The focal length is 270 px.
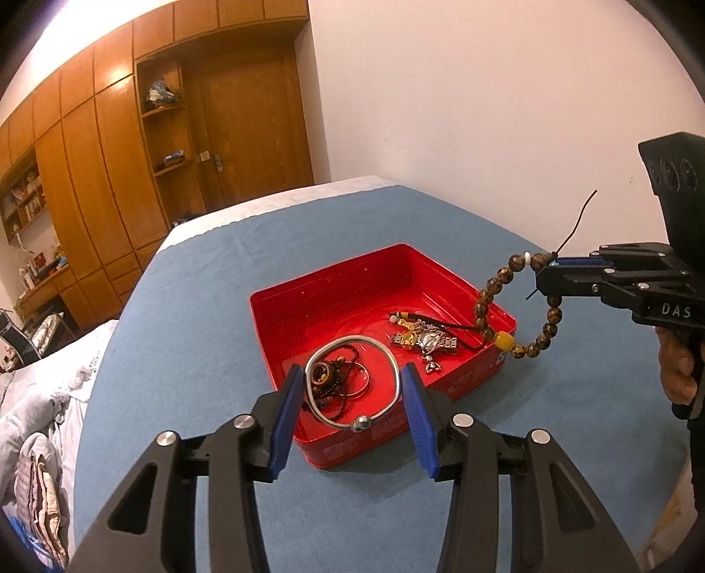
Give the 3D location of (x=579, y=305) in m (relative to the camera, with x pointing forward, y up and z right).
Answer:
(0.343, -0.011, 0.390)

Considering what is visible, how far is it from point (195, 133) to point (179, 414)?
249.8 centimetres

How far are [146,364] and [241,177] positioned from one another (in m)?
2.345

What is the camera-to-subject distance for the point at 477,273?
0.445 m

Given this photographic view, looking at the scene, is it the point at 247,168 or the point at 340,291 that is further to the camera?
the point at 247,168

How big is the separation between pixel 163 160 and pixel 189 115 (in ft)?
1.829

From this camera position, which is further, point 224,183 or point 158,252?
point 224,183

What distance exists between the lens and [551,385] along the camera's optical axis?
244mm

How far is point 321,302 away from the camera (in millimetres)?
394

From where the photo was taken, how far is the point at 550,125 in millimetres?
394

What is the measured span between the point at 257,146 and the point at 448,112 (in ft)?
6.637

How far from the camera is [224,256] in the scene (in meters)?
0.620

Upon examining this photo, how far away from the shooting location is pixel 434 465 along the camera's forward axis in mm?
65

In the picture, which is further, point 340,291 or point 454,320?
point 340,291

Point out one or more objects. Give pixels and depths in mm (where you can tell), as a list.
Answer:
- blue cloth [198,309]: 444 mm
- brown bead bracelet [485,300]
- silver bangle [384,353]
- red tin box [335,282]: 390 mm
- dark bead necklace [335,384]
- silver watch [430,342]: 313 mm

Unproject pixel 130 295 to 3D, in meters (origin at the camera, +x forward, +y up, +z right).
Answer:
(1.732, 0.026, -1.882)

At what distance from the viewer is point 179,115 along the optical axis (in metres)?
1.423

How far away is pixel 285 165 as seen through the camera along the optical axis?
2.317 metres
